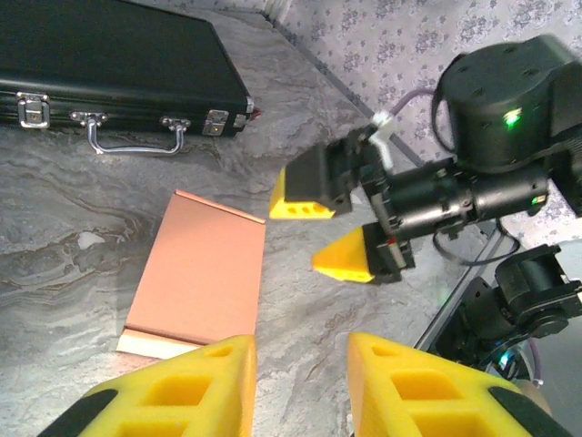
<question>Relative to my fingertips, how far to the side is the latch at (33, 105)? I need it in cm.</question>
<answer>Approximately 26.2 centimeters to the left.</answer>
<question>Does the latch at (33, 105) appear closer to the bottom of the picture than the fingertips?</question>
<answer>No.</answer>
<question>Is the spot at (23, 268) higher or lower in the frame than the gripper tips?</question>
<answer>The spot at (23, 268) is higher in the frame.</answer>
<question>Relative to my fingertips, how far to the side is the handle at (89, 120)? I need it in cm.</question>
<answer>Approximately 22.5 centimeters to the left.</answer>
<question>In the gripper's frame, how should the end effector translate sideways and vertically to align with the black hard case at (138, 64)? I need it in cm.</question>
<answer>Shift 19.1 centimeters to the left and 5.6 centimeters up.</answer>
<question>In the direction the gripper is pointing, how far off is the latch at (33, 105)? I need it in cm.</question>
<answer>28.9 centimeters forward.</answer>
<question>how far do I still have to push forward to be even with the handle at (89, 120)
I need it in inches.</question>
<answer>Approx. 12.4 inches.</answer>
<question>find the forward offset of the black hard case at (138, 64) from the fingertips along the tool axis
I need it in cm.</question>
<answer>About 38.5 centimeters.</answer>
